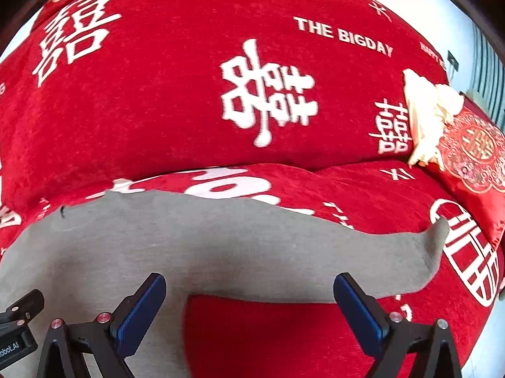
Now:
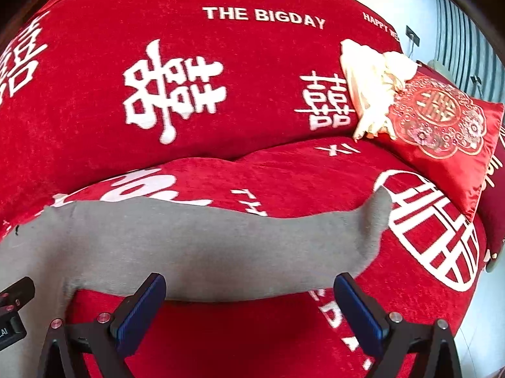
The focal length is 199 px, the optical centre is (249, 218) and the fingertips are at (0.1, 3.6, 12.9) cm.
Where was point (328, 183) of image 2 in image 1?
[398, 206]
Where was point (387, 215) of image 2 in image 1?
[445, 239]
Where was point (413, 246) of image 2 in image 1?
[457, 266]
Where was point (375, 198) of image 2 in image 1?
[438, 225]
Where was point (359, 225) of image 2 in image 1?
[426, 245]
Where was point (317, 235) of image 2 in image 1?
[398, 251]
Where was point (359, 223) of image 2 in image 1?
[426, 244]
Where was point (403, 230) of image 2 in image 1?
[451, 252]
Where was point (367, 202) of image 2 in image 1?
[432, 227]
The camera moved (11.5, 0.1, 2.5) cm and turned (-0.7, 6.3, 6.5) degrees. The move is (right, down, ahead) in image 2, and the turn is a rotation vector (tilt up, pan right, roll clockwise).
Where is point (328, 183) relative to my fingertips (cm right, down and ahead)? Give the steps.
Same point in image 1: (398, 206)
Lens distortion: too large to triangulate
Estimated depth ≈ 30.1 cm
Right of the camera ≈ 12.9 cm
Down from the camera ≈ -5.6 cm
From the fingertips = (right, down, depth) - fingertips = (12.9, -5.6, 30.1) - (0.1, 3.6, 12.9) = (12.8, -9.2, 17.2) cm
Between the fingers? no
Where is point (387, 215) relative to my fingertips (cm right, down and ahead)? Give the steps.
Same point in image 1: (445, 239)
Lens distortion: too large to triangulate
Estimated depth ≈ 19.9 cm
Right of the camera ≈ 16.8 cm
Down from the camera ≈ -0.4 cm
From the fingertips = (right, down, depth) - fingertips = (16.8, -0.4, 19.9) - (0.1, 3.6, 12.9) = (16.7, -4.0, 7.0) cm
Between the fingers? no
